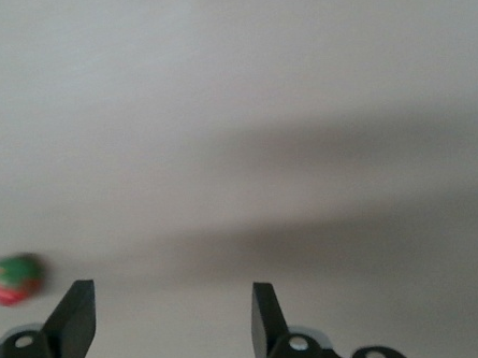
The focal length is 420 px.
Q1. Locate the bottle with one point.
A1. bottle not found

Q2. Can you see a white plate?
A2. no

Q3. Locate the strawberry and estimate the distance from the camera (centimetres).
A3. (13, 278), 27.1 cm

